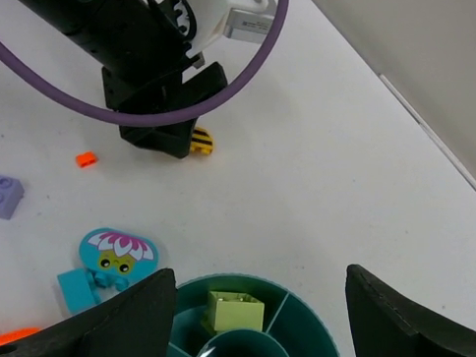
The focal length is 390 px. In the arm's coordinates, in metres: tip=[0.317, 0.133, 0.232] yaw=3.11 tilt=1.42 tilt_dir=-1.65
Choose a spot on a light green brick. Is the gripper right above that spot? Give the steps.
Light green brick: at (234, 310)
Where the gripper would land: (217, 336)
Offset right in the image ≈ 0.013 m
Offset up in the image ≈ 0.022 m
Image right, in the arm's axes = (cos(yaw), sin(yaw)) = (cos(3.11), sin(3.11)) = (-1.000, 0.032)
Image up, in the arm's axes = (-sin(yaw), cos(yaw)) = (-0.032, -1.000)
Move = offset right × image right + offset up × image up = 0.013 × (-1.000, 0.032) + 0.022 × (-0.032, -1.000) = (-0.014, -0.022) m
Goal = tip + move = (0.317, 0.133) + (-0.014, -0.022) = (0.303, 0.111) m
Length of the move = √((-0.014)² + (-0.022)²) = 0.026 m
Lined up (within 0.02 m)? 0.026 ≥ 0.02, so no
